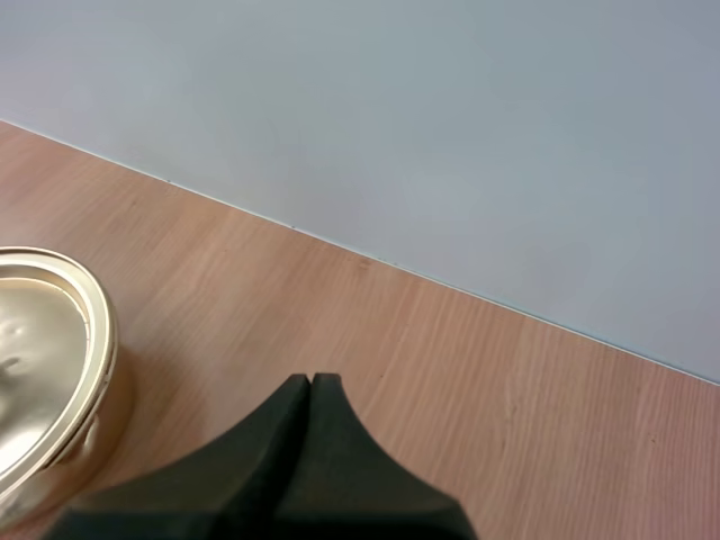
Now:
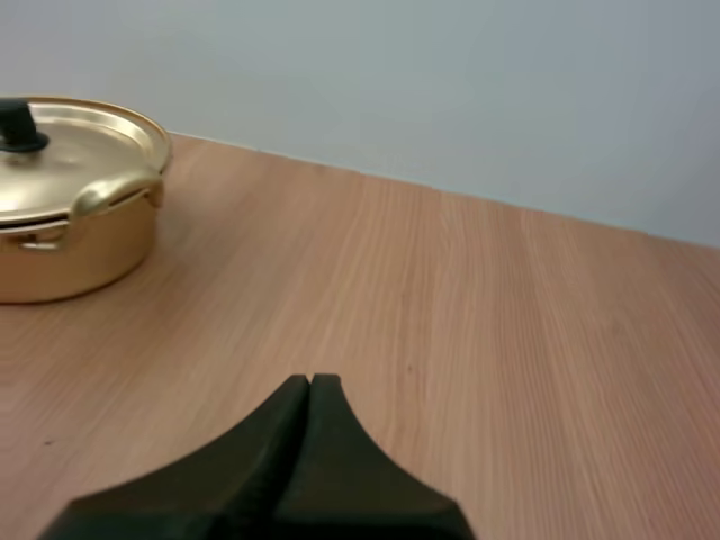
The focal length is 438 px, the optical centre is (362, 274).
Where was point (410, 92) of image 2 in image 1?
[478, 208]
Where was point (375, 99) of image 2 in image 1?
[427, 207]
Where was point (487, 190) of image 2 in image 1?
[597, 332]
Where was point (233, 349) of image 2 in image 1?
out of view
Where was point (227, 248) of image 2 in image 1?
[205, 438]
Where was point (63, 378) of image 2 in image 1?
out of view
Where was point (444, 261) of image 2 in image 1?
[483, 492]
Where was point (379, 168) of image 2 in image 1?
[440, 275]
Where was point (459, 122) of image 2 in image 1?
[557, 254]
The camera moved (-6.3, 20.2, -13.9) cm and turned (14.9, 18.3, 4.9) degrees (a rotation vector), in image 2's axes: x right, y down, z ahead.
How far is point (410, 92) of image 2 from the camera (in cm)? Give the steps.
Match in image 1: (478, 208)
Lens distortion: small
Without the rotation = (478, 208) rotated by (-14.9, -18.3, -4.9) degrees = (334, 320)
Disparity in y = 320 - 92 = 228 px
Pixels from centre = 320 - 274 = 46 px
Depth = (focal length * move down - pixels from centre * move ahead) / disparity = (438 * 20.2 - 46 * (-13.9)) / 228 = (8847.6 - (-639.4)) / 228 = 9487 / 228 = 41.6 cm
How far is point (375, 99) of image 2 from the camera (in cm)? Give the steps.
Match in image 1: (427, 207)
Lens distortion: small
Without the rotation = (427, 207) rotated by (-14.9, -18.3, -4.9) degrees = (284, 323)
Disparity in y = 323 - 99 = 224 px
Pixels from centre = 323 - 274 = 49 px
Depth = (focal length * move down - pixels from centre * move ahead) / disparity = (438 * 20.2 - 49 * (-13.9)) / 224 = (8847.6 - (-681.1)) / 224 = 9528.7 / 224 = 42.5 cm
